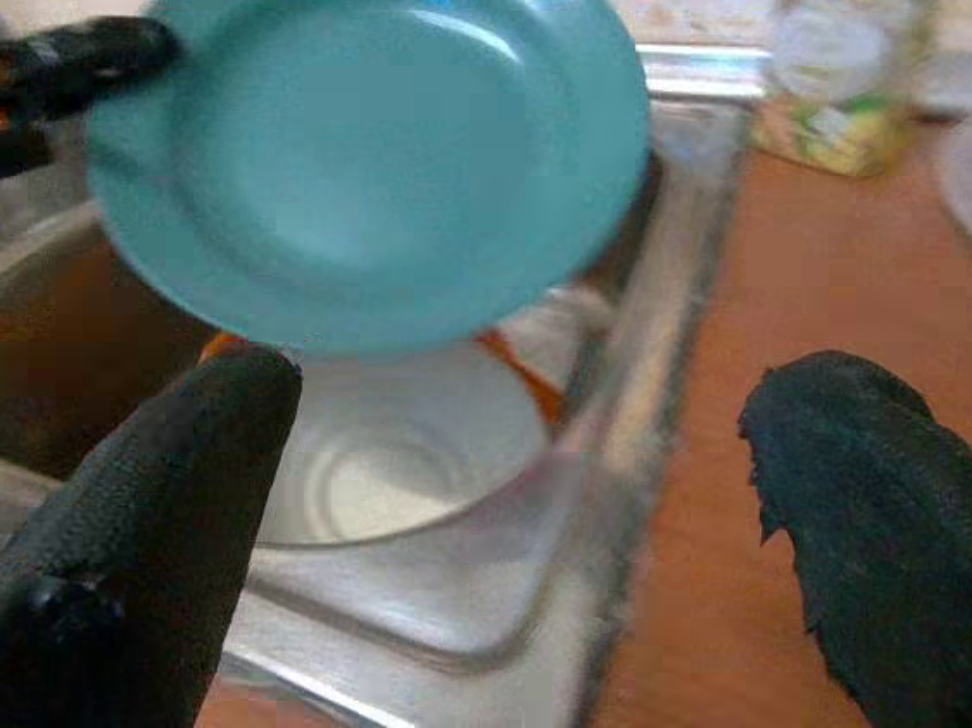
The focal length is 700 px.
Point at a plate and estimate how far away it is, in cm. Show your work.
Position in the image: (377, 126)
Endpoints: (87, 147), (650, 117)
Size in pixels = sqrt((650 - 87)^2 + (147 - 117)^2) = 564 px
Actual size: about 22.6 cm
Distance = focal length * actual size / size in pixels = 700 * 22.6 / 564 = 28.0 cm
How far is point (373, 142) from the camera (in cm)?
30.0
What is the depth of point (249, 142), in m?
0.30
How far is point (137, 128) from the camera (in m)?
0.29
